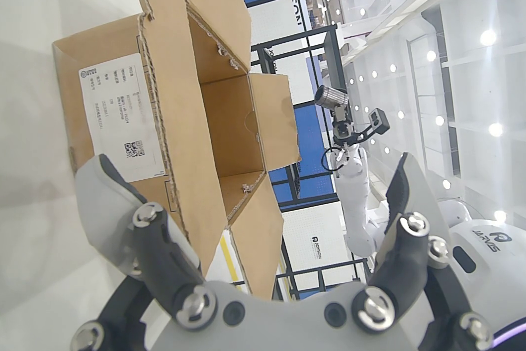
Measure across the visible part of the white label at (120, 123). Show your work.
True span ≈ 12.8 cm
Edges: (108, 61), (133, 181)
Span in the image = √((133 − 108)² + (181 − 61)²) = 123 px
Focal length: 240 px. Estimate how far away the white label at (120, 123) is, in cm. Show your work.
Depth = focal length × true span ÷ span in the image = 240 × 12.8 ÷ 123 = 25.0 cm
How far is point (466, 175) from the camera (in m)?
4.757
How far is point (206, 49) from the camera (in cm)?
35.8
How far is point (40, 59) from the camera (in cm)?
22.6
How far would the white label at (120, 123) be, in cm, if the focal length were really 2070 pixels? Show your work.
Depth = focal length × true span ÷ span in the image = 2070 × 12.8 ÷ 123 = 215.4 cm
